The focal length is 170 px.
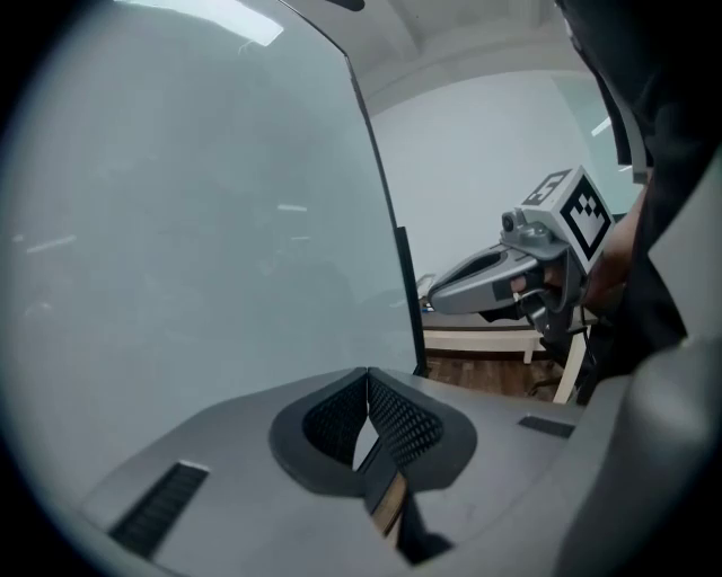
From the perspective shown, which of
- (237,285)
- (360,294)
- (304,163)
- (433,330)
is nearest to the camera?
(237,285)

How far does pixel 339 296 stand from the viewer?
0.20 meters

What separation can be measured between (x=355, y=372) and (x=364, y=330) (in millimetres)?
139

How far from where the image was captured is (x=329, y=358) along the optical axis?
7.12 inches

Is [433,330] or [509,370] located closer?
[433,330]

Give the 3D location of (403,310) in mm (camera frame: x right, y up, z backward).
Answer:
(82, -50, -349)

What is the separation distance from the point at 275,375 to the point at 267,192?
0.17m

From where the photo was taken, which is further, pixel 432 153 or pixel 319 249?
pixel 432 153

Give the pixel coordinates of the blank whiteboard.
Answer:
(203, 225)

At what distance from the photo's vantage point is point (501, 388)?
1.04 metres

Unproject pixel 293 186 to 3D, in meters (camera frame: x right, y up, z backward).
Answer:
(-0.074, 0.106, -0.157)

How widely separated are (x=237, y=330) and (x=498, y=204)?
162.7 cm

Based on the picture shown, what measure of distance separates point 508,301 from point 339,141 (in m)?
0.31

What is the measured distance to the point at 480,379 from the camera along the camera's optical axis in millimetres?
1224

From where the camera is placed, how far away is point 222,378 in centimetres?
9.2

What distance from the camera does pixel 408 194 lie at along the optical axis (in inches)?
54.91

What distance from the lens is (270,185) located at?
5.29 inches

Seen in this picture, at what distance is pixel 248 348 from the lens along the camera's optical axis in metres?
0.11
